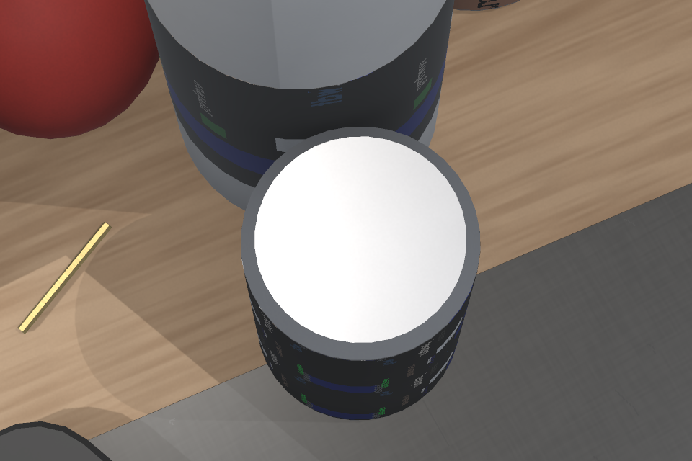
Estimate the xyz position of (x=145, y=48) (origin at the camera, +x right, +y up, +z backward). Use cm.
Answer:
(-6.3, 5.7, -68.6)

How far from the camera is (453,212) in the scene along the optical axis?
596 millimetres

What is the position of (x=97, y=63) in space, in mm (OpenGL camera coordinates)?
(-77, 52, -674)

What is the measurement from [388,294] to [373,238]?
16 mm

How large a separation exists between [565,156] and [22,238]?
0.598 ft

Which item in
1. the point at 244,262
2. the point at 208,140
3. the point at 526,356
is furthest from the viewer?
the point at 526,356

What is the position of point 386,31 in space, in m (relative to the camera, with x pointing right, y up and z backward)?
(0.010, 0.050, -0.544)

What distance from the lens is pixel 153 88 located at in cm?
73.2

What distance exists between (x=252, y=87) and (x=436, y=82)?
92 mm

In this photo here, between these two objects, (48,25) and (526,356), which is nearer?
(48,25)

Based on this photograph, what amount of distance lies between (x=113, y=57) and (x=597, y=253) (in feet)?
0.567

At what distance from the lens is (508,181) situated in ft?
2.376

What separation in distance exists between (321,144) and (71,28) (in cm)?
10.9

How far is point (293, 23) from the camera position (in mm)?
518

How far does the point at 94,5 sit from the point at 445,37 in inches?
4.64

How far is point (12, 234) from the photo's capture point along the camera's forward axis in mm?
720

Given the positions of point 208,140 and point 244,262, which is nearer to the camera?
point 244,262

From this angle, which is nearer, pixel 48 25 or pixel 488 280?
pixel 48 25

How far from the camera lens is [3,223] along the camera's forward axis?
72.1 cm

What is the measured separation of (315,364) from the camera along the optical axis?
0.613m

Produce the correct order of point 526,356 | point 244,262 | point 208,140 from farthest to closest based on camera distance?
point 526,356, point 208,140, point 244,262

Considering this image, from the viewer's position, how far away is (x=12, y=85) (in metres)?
0.672

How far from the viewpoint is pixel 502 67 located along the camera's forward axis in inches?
28.87
